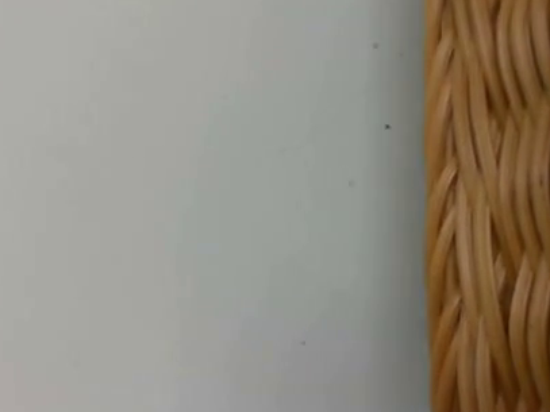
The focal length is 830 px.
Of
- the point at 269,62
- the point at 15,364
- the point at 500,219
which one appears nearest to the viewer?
the point at 500,219

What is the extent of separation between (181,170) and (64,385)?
61mm

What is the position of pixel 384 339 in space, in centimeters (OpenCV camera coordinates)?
(3.3, 4.1, 24.9)

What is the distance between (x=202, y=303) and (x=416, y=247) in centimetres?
7.6

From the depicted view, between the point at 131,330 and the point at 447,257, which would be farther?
the point at 131,330

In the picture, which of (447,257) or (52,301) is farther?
(52,301)

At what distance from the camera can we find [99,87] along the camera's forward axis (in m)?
0.206

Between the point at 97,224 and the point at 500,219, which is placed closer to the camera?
the point at 500,219

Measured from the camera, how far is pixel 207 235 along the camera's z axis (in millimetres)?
219

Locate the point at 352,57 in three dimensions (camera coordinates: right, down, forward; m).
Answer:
(0.023, -0.044, 0.245)

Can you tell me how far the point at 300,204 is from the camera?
0.235m

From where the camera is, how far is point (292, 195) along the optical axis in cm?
23.4

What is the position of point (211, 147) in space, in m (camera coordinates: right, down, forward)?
(-0.017, -0.015, 0.221)

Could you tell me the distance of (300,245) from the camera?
234 millimetres

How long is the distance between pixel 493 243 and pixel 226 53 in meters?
0.100

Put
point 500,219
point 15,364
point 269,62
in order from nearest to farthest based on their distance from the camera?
point 500,219
point 15,364
point 269,62

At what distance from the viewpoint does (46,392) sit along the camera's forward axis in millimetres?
197

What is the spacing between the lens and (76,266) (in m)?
0.201

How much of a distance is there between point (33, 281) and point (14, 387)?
0.024 m

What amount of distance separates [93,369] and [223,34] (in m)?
0.093

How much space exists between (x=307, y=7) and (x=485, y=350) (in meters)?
0.124

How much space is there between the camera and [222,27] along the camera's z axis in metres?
0.224

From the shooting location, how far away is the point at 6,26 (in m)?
0.195
